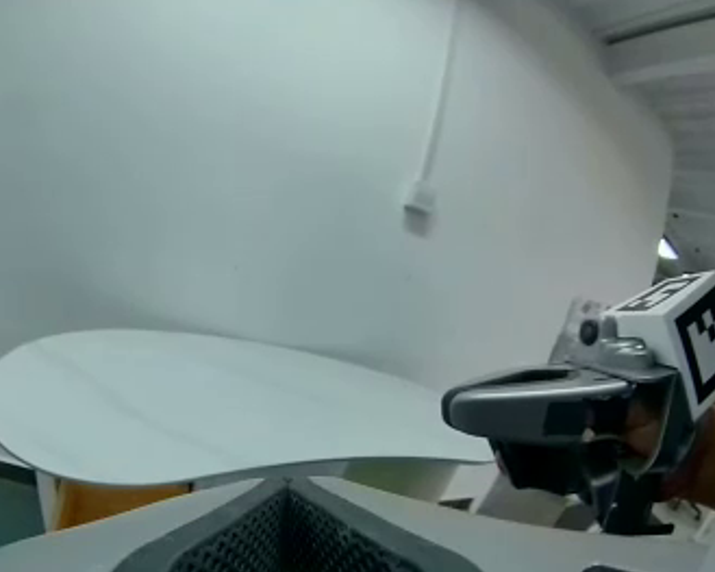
From the viewpoint of this photo, the table at x=205, y=407 is 54.0 cm away.
The depth at point x=161, y=231 is 83.1 cm.
From the camera's viewpoint, the farther of point x=261, y=257 and point x=270, y=473 is point x=261, y=257.
Taking point x=287, y=70 as the reference, point x=440, y=320 is farther away by 35.1 cm.
Seen from the camera, point x=168, y=262 lies at a depth of 85.1 cm.
The distance between the lens and point x=229, y=272 is 92.8 cm.
The vector from point x=440, y=320 to the table at x=205, y=407 has a length of 92.5 cm.
